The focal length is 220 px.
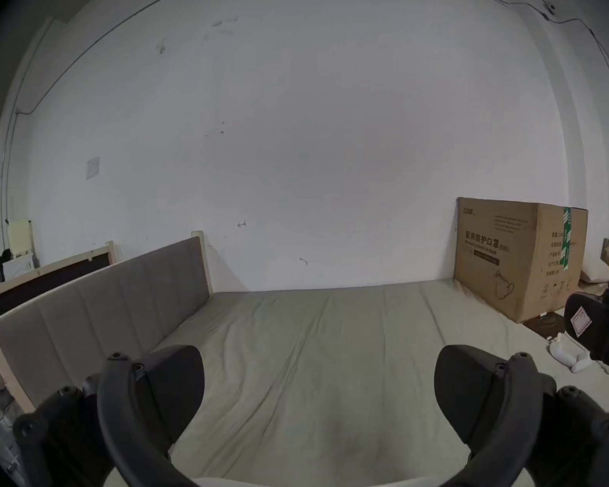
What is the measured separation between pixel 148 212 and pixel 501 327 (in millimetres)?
1962

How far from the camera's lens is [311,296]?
1.125 m

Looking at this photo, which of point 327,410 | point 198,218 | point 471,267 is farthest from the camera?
point 198,218

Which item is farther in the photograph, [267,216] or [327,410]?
[267,216]

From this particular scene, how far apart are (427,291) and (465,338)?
1.480 feet

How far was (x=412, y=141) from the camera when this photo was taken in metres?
1.035

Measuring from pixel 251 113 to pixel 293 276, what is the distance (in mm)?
946

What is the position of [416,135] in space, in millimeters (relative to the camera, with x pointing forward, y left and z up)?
(1025, -610, 603)

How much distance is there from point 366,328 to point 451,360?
0.780 meters

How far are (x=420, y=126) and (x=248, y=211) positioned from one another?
1080mm

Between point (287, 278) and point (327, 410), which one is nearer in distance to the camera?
point (327, 410)

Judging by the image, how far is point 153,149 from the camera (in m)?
1.132

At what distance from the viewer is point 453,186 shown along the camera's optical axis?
3.480 feet

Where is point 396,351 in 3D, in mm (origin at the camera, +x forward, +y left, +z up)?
(613, -294, -351)

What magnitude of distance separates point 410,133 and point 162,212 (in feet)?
5.074

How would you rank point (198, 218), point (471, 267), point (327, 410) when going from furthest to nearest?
1. point (198, 218)
2. point (471, 267)
3. point (327, 410)

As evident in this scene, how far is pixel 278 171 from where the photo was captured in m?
1.125

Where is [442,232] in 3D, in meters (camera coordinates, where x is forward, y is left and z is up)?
(1.118, -0.805, 0.066)

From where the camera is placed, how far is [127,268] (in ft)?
2.067

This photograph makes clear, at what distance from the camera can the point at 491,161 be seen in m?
0.993

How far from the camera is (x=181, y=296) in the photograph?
3.053 ft

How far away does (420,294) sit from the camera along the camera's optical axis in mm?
995
